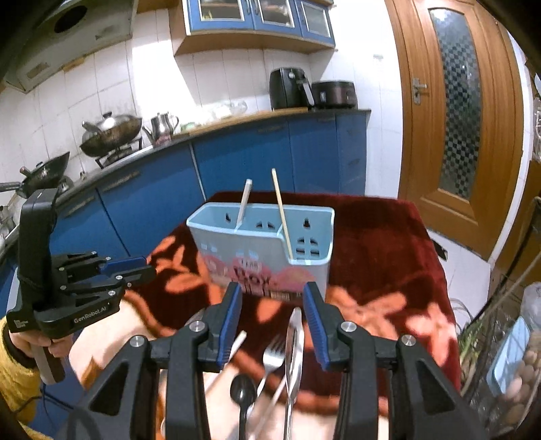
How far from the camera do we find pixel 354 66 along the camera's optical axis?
102.7cm

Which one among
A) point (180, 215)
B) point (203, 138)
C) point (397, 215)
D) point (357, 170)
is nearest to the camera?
point (397, 215)

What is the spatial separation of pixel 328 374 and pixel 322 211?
19.1cm

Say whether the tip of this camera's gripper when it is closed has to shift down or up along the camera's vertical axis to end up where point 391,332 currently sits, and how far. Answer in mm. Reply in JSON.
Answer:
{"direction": "down", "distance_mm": 81}

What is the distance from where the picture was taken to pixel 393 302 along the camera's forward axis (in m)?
0.25

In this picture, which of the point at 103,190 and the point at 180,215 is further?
the point at 180,215

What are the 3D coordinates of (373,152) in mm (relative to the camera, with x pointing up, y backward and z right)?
(614, -1321, 757)

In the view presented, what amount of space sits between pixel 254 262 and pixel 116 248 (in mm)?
674

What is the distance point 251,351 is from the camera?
0.22m

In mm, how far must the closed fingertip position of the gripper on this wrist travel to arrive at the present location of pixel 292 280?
125

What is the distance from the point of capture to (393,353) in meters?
0.06

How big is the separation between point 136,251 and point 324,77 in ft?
5.67

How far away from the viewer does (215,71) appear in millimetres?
955

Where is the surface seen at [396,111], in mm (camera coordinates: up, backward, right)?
(812, -1008, 828)

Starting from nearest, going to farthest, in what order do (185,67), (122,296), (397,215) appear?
1. (122,296)
2. (397,215)
3. (185,67)

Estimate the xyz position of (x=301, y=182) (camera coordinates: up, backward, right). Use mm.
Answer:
(277, -1072, 159)

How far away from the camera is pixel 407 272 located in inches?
10.41

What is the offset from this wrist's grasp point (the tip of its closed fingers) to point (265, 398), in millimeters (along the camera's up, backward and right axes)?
(-133, -37, -7)

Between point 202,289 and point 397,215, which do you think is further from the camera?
point 397,215

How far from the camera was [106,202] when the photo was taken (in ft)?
1.78

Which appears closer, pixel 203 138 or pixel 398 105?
pixel 203 138

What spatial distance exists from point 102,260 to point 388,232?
0.45 m

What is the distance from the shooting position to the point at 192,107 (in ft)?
3.26

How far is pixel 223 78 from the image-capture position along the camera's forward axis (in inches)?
39.49

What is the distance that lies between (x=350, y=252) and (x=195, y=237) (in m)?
0.24

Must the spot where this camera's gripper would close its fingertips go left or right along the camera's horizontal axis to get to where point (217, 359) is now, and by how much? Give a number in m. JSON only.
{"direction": "left", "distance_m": 0.020}

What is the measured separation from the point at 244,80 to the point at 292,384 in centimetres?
149.7
